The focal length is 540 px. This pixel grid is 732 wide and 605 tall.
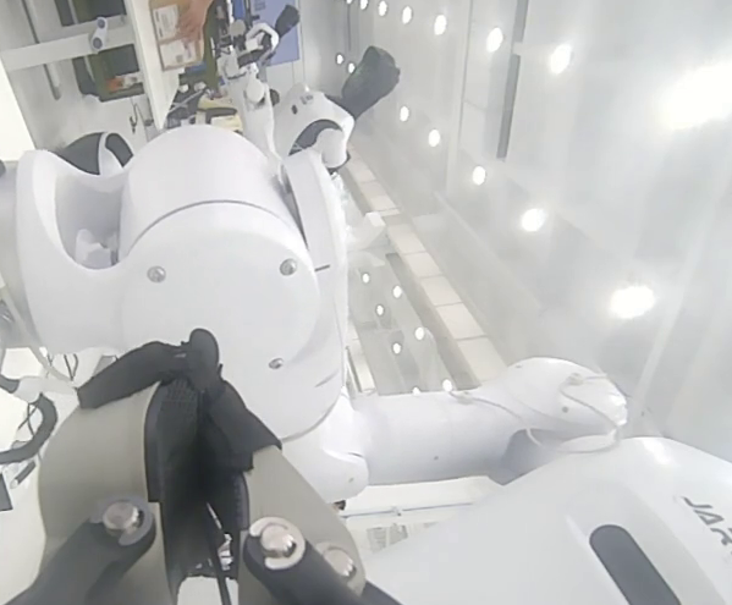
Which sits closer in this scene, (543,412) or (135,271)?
(135,271)

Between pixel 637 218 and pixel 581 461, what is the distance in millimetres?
4989

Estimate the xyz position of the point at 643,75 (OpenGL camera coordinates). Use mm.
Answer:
(1844, 1528, -5013)

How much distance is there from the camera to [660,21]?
4905 mm

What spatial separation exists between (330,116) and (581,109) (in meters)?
3.671

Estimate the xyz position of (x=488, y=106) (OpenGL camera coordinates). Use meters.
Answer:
(1.065, 1.841, -6.450)

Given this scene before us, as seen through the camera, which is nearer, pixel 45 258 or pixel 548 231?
pixel 45 258

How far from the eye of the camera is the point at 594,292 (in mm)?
5426

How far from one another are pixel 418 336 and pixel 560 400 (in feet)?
17.086

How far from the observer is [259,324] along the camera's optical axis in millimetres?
199

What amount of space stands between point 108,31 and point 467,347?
4.432 metres

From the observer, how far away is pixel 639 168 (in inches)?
199.80

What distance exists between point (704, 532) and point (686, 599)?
0.046 meters

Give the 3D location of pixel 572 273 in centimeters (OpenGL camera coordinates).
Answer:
(169.2, 16.0, -562.2)

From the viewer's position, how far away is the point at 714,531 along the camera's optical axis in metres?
0.387

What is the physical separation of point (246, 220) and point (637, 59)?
5458 mm

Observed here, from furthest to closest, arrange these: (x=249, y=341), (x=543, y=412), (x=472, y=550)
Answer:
(x=543, y=412), (x=472, y=550), (x=249, y=341)

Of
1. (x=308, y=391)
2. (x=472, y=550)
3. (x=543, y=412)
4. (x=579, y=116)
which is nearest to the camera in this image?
(x=308, y=391)

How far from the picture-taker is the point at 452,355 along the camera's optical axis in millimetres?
5580

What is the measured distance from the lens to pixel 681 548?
38.0 cm

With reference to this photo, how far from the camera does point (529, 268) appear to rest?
19.843 ft

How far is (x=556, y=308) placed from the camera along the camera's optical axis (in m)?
5.762
